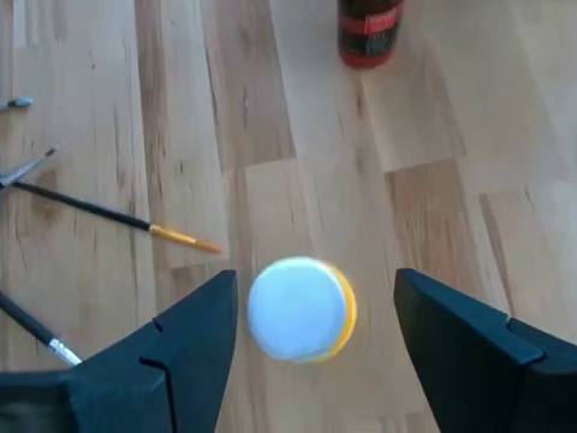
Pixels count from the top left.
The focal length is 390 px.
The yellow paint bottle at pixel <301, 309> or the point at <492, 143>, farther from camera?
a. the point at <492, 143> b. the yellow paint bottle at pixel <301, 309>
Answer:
a.
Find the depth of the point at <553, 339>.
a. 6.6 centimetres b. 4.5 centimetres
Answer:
a.
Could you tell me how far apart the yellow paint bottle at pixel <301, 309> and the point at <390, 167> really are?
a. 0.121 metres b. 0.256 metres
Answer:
a.
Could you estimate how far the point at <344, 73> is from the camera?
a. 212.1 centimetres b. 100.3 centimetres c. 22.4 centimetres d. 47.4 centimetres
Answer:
c.
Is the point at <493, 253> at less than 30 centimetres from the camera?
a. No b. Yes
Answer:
b.
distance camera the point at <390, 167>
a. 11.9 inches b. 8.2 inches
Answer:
b.
